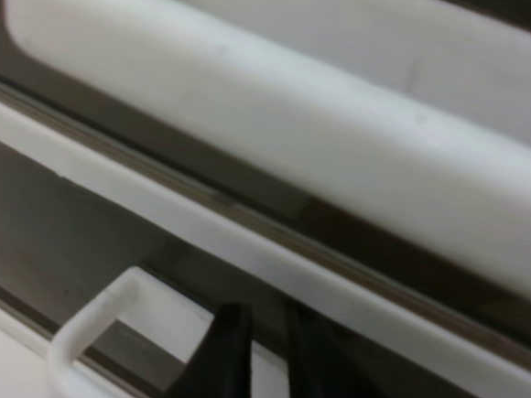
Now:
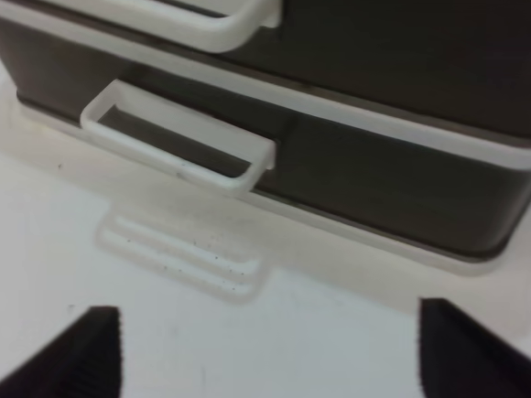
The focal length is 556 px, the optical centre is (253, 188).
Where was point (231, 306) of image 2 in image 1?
out of view
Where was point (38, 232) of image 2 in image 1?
out of view
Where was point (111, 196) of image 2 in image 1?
out of view
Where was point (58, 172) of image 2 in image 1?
out of view
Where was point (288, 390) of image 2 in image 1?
out of view
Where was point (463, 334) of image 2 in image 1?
on the gripper
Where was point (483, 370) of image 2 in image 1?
on the gripper
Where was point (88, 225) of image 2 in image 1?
out of view
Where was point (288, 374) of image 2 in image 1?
out of view
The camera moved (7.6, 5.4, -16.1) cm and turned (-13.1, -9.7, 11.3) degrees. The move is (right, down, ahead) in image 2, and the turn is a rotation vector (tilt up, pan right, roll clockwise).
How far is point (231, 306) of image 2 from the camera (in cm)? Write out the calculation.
In image 1: out of view, so can't triangulate
Depth by eye ≈ 30.1 cm
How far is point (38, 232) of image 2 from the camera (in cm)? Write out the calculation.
In image 1: out of view, so can't triangulate
Depth by eye ≈ 33.3 cm
